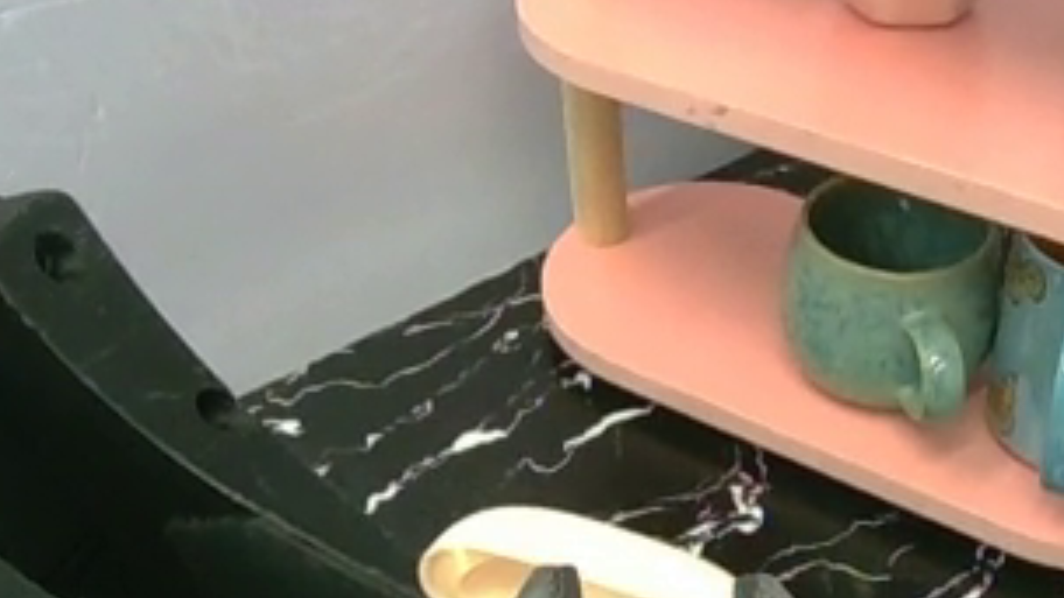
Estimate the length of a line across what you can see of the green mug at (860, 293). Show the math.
True span: about 9.6 cm
Opposite edges: (788, 275), (991, 326)
Apparent span = sqrt((991 - 788)^2 + (326 - 275)^2) = 209 px
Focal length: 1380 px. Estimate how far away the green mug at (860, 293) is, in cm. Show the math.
Distance = focal length * true span / apparent span = 1380 * 9.6 / 209 = 63.4 cm
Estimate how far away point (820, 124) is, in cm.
54.6
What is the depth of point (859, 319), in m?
0.616
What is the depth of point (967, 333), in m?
0.620
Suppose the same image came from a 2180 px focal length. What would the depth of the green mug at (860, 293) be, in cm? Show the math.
Distance = focal length * true span / apparent span = 2180 * 9.6 / 209 = 100.1 cm
